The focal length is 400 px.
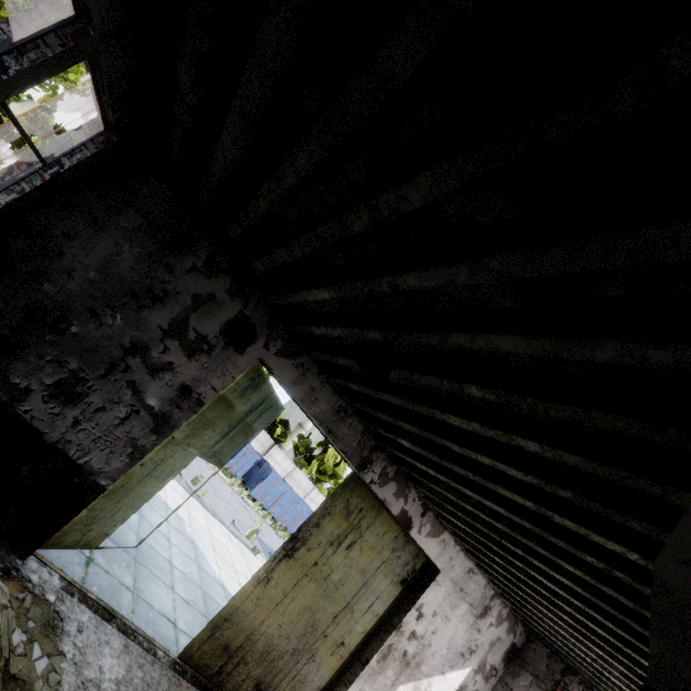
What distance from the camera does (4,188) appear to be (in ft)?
14.1

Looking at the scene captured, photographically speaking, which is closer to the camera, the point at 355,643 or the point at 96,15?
the point at 96,15

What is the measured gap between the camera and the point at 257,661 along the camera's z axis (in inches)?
263

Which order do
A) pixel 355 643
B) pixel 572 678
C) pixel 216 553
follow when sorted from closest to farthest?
pixel 355 643
pixel 572 678
pixel 216 553

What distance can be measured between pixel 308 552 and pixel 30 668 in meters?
3.93

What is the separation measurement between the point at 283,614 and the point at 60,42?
25.9 ft

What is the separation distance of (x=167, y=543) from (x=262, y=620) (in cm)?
400

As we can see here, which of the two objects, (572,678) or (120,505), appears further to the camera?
(572,678)

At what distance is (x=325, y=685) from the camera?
287 inches

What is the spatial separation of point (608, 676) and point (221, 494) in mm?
16869

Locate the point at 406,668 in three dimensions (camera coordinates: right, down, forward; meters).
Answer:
(1.14, 6.11, 7.68)

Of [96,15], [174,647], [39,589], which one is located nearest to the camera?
[96,15]

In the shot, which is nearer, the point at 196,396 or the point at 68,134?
the point at 68,134

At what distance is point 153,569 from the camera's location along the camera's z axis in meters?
7.95

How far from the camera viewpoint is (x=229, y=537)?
48.4 ft

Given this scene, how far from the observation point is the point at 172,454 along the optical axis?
20.9 ft

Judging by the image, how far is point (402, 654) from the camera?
7627 millimetres

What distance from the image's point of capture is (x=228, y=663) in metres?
6.48

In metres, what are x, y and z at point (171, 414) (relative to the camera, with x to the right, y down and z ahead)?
(-2.44, 0.97, 5.61)

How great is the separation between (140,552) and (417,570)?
5528 mm

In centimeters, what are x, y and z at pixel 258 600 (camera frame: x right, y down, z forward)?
(-144, 420, 663)

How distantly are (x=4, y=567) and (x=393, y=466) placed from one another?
18.1 ft

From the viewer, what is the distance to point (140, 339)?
5.38 m
